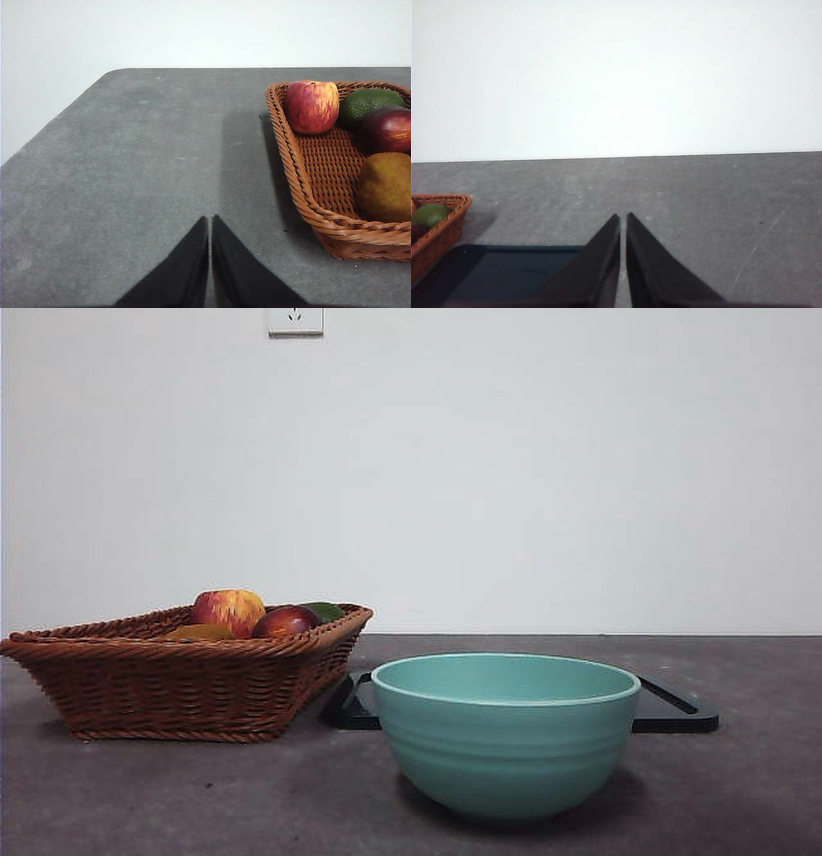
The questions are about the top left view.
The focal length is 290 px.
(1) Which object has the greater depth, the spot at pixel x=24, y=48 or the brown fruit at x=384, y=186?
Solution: spot at pixel x=24, y=48
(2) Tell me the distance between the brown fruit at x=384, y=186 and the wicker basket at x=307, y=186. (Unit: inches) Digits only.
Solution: 2.8
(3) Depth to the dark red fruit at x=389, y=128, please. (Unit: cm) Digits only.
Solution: 32.1
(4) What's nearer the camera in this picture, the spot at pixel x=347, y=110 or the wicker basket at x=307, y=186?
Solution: wicker basket at x=307, y=186
